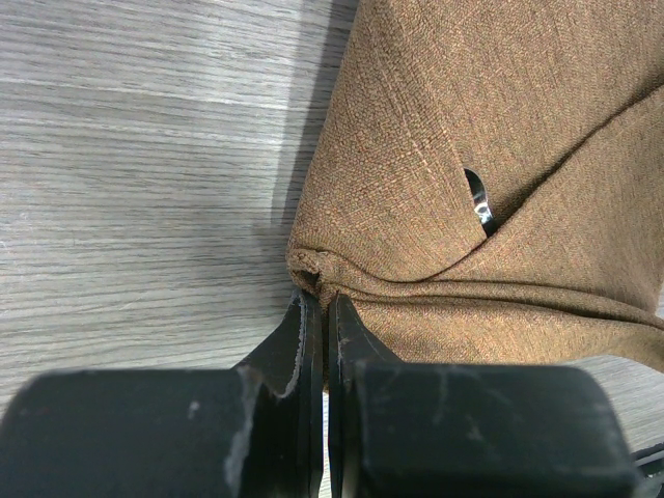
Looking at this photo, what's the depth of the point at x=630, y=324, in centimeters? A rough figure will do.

It's 21 cm away.

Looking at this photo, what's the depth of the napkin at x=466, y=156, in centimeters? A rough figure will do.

It's 16 cm away.

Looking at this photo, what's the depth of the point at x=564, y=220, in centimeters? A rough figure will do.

It's 18 cm away.

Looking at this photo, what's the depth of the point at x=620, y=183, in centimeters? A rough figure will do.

It's 19 cm away.

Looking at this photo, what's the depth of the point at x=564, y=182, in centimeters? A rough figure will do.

It's 18 cm away.

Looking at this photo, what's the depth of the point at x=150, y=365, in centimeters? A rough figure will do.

It's 14 cm away.

